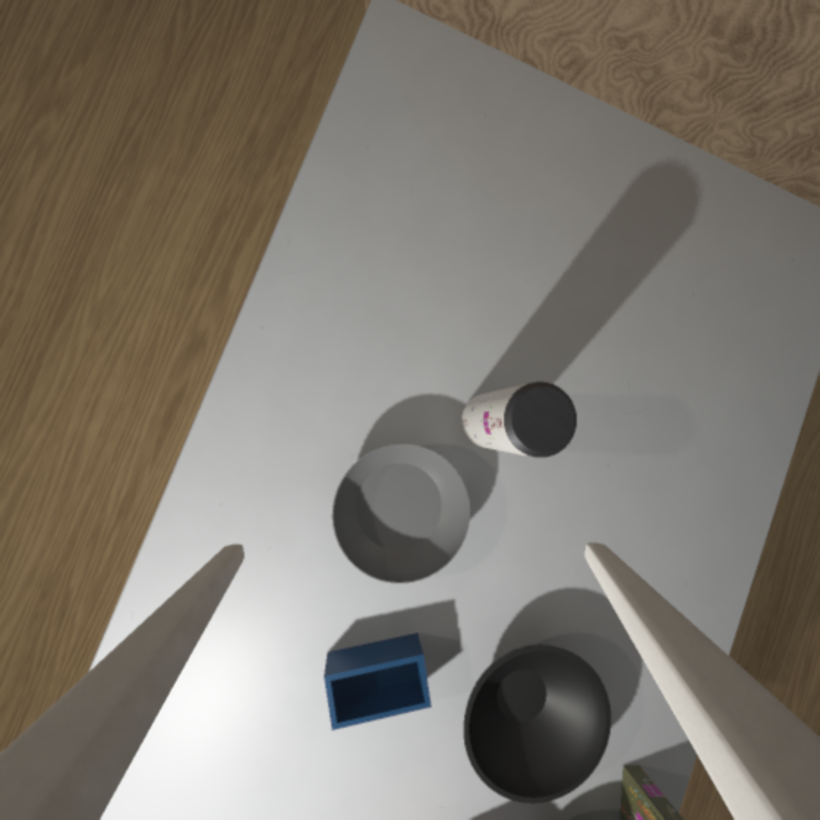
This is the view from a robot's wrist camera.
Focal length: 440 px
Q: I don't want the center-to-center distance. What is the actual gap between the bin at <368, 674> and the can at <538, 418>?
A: 18.8 cm.
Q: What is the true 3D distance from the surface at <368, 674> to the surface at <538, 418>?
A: 29.3 cm.
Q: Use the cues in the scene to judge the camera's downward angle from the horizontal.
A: 83 deg.
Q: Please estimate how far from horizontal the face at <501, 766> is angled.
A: 49 deg.
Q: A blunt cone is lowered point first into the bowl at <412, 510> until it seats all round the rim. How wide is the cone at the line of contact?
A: 12.0 cm.
